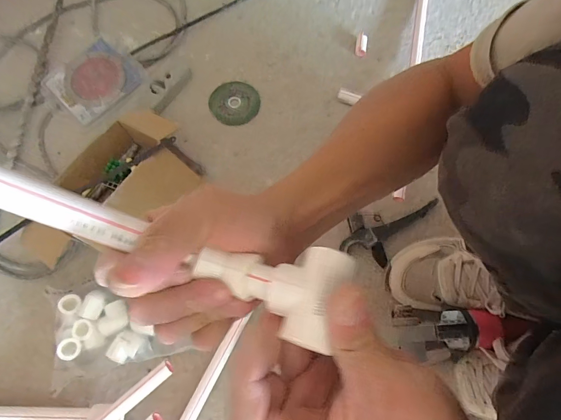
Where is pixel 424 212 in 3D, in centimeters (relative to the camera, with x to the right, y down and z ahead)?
(24.3, 0.4, 57.4)

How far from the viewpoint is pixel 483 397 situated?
0.449 metres

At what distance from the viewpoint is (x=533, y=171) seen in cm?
14.0

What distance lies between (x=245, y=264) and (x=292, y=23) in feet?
2.074

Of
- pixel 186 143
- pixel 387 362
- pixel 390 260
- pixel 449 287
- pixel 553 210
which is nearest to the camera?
pixel 553 210

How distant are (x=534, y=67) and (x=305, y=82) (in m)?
0.532

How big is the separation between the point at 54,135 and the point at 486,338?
0.769 meters

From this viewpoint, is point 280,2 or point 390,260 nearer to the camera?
point 390,260

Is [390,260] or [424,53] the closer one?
[390,260]

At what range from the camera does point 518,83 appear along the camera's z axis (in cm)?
15.3

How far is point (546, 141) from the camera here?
0.445 ft

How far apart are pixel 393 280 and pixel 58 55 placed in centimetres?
72.8

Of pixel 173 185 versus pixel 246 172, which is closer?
pixel 173 185

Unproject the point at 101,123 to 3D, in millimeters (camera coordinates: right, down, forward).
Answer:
(-318, -154, 607)

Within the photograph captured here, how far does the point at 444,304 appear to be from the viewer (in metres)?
0.491

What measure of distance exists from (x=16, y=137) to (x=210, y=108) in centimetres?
34.0

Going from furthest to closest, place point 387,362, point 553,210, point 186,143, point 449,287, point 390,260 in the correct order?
1. point 186,143
2. point 390,260
3. point 449,287
4. point 387,362
5. point 553,210

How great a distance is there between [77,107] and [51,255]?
268 millimetres

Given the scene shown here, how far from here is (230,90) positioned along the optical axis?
0.642 meters

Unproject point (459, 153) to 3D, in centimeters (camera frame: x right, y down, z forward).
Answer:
(9.2, -2.9, 17.4)

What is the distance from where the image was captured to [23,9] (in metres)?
0.675

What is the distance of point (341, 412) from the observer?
0.168 meters

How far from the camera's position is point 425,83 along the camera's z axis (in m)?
0.297
